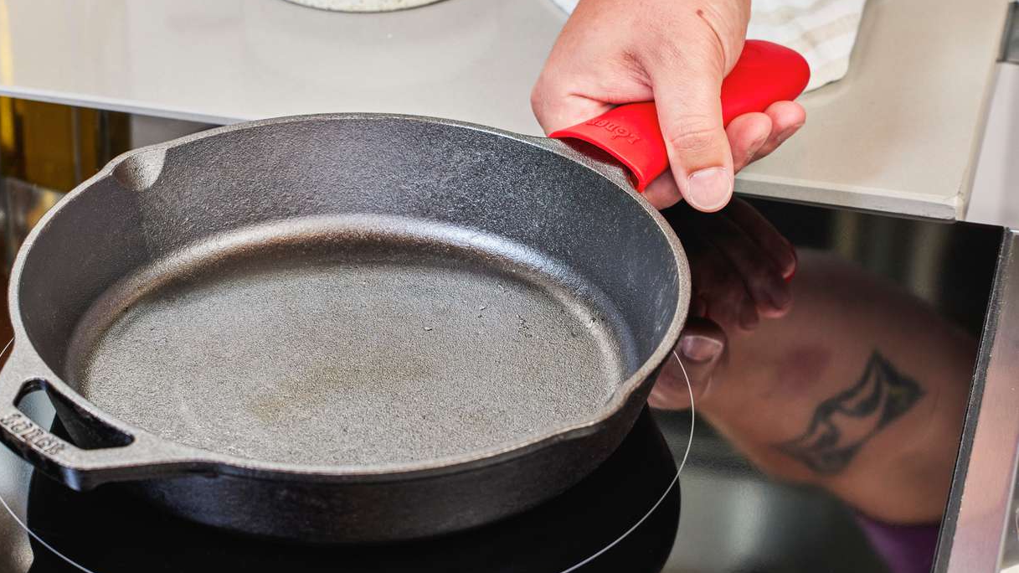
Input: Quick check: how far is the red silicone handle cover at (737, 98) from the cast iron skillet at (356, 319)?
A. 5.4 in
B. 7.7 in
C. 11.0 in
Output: B
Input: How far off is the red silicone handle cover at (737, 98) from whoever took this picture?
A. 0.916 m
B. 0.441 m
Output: A
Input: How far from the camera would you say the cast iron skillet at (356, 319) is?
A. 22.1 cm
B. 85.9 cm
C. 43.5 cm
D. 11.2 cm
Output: B
